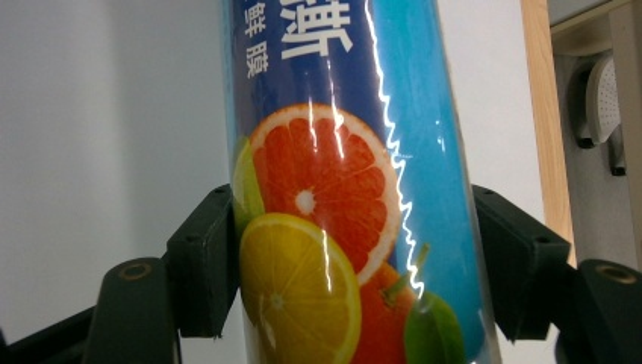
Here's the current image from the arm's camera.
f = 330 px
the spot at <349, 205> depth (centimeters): 6.2
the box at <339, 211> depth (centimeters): 6.2
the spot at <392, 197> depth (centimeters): 6.2
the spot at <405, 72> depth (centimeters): 6.6
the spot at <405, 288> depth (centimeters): 6.0
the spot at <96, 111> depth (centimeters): 17.3
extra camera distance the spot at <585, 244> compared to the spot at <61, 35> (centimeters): 123.3
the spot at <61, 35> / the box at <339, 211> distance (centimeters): 19.2
